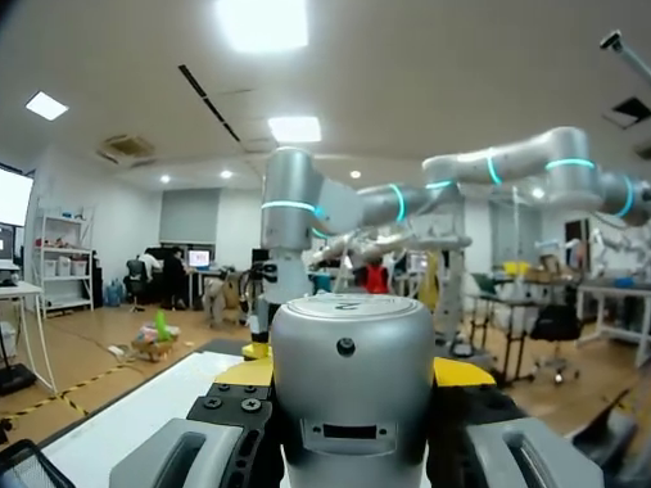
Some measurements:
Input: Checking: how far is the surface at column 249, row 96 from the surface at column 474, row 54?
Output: 7.1ft.
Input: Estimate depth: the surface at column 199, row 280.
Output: 16.4ft.
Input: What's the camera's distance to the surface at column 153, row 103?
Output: 7.5ft.
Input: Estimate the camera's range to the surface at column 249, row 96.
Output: 8.0ft.
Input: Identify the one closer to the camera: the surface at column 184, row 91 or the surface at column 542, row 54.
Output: The surface at column 542, row 54.
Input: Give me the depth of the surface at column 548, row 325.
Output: 5.3ft.
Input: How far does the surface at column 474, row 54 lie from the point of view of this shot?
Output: 5.0ft.
